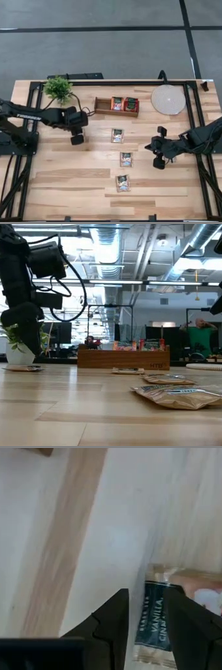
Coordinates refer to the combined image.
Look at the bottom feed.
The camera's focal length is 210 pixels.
[request] Range to the tea sachet seen at (207, 597) in millimetres?
[reply] 125 millimetres.
[request] what is distance between the tea sachet seen at (207, 597) and the point at (111, 509)
(in millimetres)
[reply] 85 millimetres.
[request] distance camera the point at (143, 507)
(in millimetres)
[reply] 139 millimetres.
[request] Estimate depth: the point at (156, 642). (in millimetres)
[reply] 133 millimetres.
[request] Find the real distance, not the image one, between the point at (156, 642) and the point at (143, 507). (in millimetres)
[reply] 88 millimetres.
[request] How far away does the point at (151, 554) sit from the point where this was shot in millimetres?
[reply] 138 millimetres.
[request] how far between the point at (147, 633) and the point at (219, 471)
(in millimetres)
[reply] 112 millimetres.
[request] depth from camera for the point at (147, 633)
(in millimetres)
[reply] 135 millimetres.
